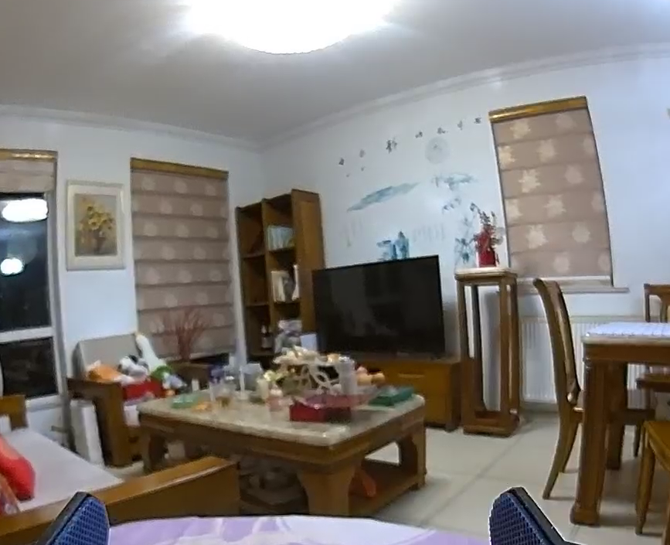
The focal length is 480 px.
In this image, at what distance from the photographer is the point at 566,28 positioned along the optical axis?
2.951 m

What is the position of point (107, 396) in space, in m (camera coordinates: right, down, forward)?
(-1.531, 0.795, 2.885)

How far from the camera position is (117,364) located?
3594mm

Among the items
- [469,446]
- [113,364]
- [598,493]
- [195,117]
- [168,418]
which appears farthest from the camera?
[195,117]

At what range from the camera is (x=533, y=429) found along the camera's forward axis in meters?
3.122

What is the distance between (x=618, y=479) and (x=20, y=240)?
14.736 feet

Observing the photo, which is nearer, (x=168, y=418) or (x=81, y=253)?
(x=168, y=418)

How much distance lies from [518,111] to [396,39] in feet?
3.708

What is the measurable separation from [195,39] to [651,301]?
12.031ft

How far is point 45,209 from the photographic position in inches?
138.85

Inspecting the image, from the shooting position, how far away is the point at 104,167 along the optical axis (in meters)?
3.947

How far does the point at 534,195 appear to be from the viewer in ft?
11.720

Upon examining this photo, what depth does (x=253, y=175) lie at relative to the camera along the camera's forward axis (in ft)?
17.468

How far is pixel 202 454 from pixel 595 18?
3.863 m

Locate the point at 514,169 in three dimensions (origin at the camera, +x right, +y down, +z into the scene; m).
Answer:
(1.454, -0.884, 3.673)

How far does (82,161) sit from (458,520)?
13.092ft

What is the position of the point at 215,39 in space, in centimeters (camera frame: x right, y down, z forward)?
(-80.8, -175.1, 314.6)

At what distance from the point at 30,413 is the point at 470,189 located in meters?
4.013

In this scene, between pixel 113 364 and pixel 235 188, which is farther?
pixel 235 188

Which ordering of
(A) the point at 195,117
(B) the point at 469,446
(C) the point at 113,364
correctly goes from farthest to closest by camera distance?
1. (A) the point at 195,117
2. (C) the point at 113,364
3. (B) the point at 469,446

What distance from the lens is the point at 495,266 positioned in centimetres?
331.9

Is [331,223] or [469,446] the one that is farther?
[331,223]

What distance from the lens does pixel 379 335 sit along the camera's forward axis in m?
3.899
